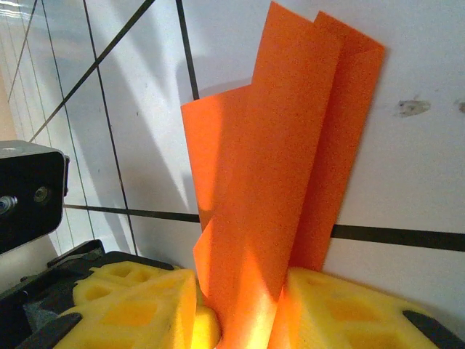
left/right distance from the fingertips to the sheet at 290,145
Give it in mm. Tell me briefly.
About 13 mm right, I think.

